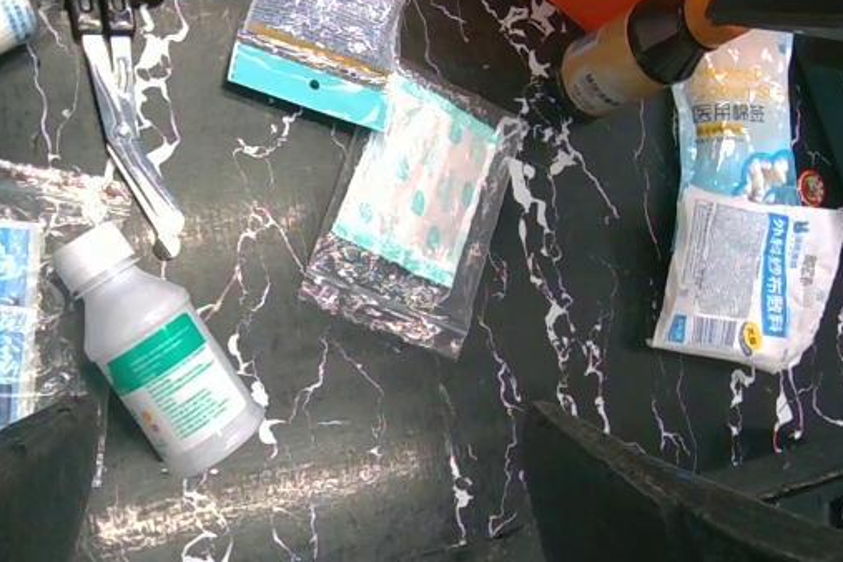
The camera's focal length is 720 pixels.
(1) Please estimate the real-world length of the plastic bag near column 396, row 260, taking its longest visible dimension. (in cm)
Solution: 13.3 centimetres
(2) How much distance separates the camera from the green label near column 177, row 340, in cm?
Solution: 26.9 centimetres
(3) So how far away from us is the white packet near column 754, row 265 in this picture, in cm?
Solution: 40.5 centimetres
